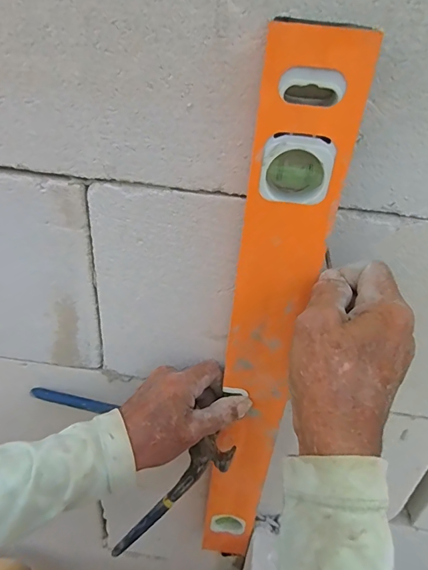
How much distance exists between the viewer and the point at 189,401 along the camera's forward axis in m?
0.342

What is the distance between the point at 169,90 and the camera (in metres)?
0.255

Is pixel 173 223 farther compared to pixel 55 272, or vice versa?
pixel 55 272

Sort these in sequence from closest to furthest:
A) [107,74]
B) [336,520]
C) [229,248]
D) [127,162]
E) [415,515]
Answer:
[336,520] < [107,74] < [127,162] < [229,248] < [415,515]

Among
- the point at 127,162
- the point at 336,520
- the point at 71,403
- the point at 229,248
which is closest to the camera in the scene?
the point at 336,520

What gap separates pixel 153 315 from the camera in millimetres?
362

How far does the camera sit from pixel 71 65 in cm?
25.3

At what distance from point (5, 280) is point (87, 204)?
115 mm

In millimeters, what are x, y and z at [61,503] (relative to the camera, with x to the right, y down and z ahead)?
(-116, 167, 314)

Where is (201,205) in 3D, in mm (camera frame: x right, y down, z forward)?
(-9, -57, 296)

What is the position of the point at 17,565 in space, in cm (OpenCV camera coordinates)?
(-30.9, 44.2, 64.5)

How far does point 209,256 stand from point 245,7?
0.532ft

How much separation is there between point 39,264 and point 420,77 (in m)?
0.302

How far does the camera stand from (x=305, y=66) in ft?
0.706

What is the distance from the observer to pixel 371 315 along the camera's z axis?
0.225m

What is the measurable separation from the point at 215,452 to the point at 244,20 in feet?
1.092

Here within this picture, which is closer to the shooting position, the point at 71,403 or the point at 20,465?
the point at 20,465

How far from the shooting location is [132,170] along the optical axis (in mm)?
288

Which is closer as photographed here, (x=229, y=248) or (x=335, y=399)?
(x=335, y=399)

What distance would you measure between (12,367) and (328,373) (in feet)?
1.127

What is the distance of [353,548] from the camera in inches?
7.19

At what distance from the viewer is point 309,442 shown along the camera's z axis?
0.690 feet

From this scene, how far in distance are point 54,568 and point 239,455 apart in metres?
0.483
